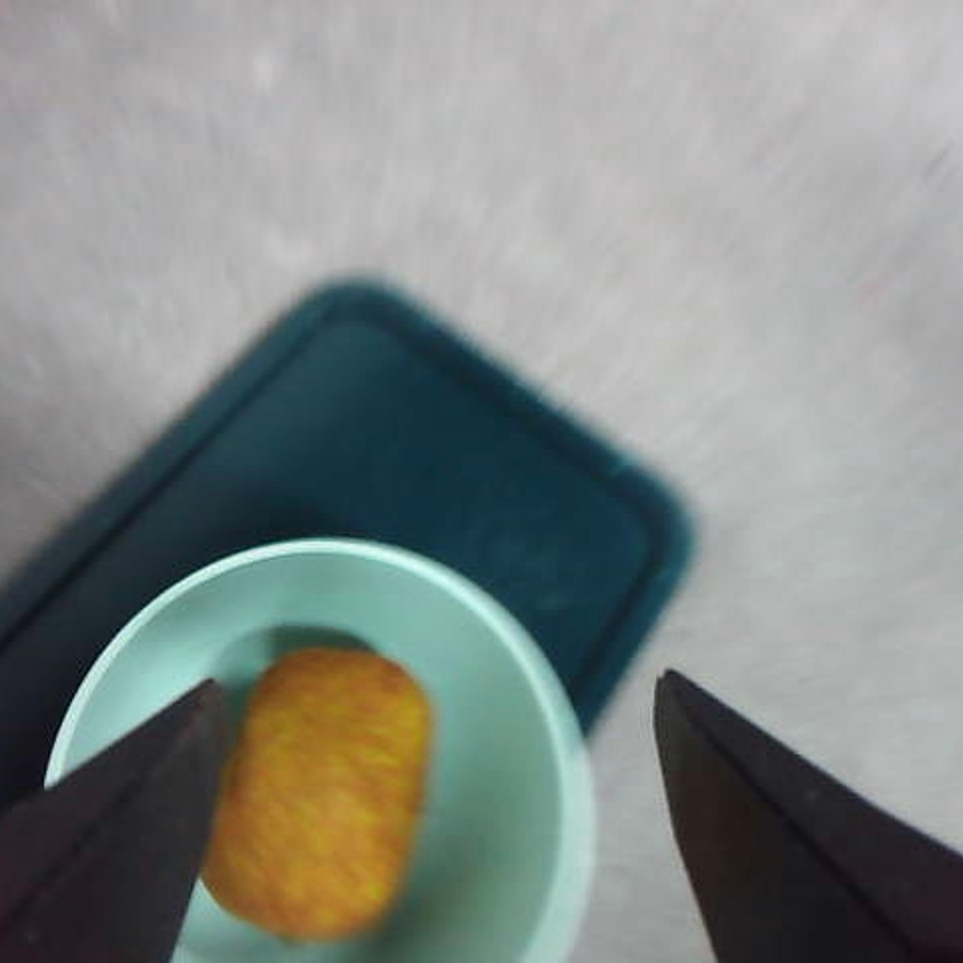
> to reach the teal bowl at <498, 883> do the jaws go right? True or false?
True.
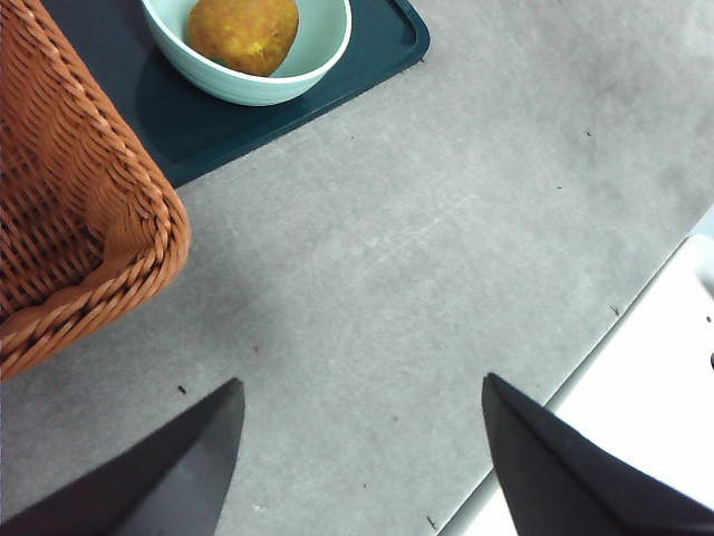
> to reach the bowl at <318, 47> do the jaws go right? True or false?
False.
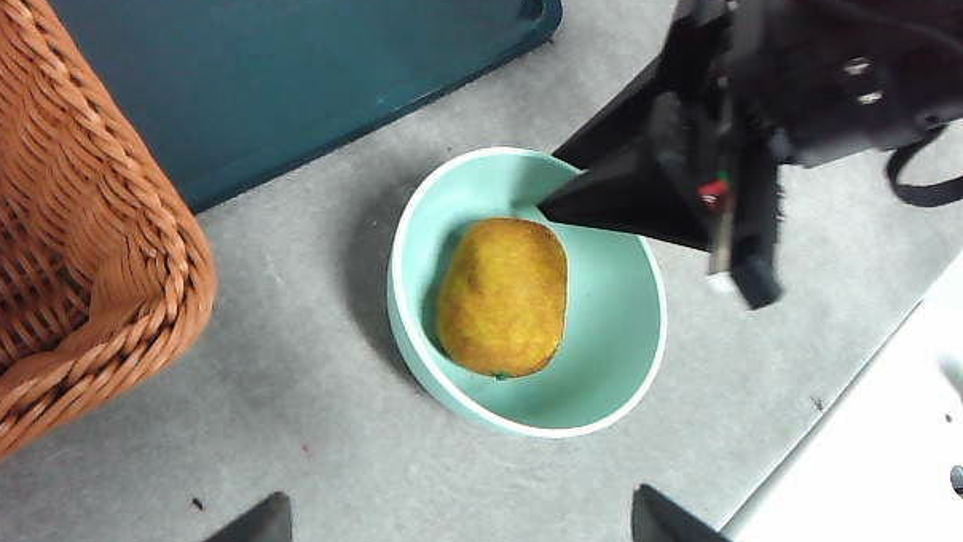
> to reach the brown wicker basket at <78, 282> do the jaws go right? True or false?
False.
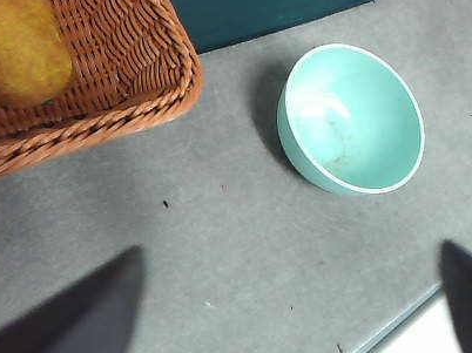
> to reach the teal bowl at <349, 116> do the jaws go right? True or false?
True.
